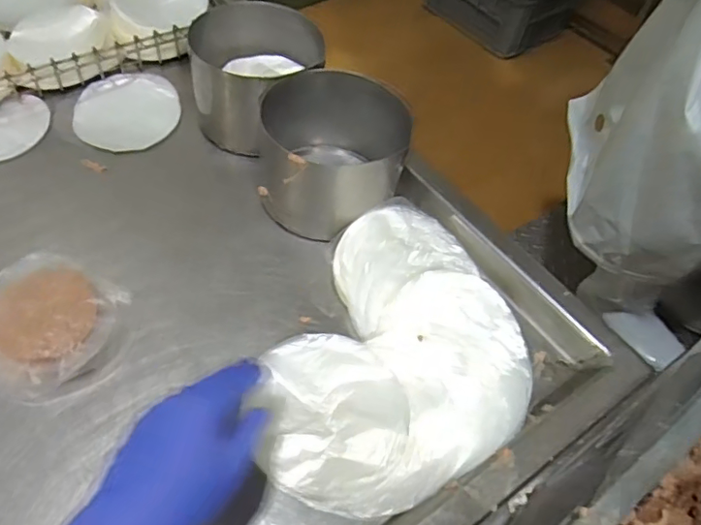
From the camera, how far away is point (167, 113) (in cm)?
64.2

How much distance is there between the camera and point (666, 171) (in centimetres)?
79.0

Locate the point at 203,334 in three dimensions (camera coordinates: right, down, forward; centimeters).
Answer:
(-13.4, 6.5, 48.5)

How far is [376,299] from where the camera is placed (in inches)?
19.70

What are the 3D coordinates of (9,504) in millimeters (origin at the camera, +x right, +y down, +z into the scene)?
(-259, 184, 397)

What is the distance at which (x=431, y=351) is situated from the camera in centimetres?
47.6

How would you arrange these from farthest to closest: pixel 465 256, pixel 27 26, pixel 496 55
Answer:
1. pixel 496 55
2. pixel 27 26
3. pixel 465 256

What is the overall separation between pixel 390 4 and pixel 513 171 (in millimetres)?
867

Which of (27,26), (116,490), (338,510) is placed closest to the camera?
(116,490)

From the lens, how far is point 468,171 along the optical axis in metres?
2.31

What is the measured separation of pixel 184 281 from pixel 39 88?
33.3cm

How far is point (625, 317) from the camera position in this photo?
3.574 ft

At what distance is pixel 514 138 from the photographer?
7.186 ft

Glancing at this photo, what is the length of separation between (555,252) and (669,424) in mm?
804

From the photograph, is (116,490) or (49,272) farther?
(49,272)

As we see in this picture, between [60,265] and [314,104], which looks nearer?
[60,265]

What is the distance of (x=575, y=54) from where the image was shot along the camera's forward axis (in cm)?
200.7

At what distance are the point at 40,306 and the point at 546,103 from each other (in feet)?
6.65

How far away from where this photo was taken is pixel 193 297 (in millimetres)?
507

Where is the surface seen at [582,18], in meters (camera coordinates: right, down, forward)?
(0.925, -0.981, 2.260)

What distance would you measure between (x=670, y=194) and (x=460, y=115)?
5.151 ft

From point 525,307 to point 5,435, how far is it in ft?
1.54

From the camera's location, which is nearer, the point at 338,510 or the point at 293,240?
the point at 338,510
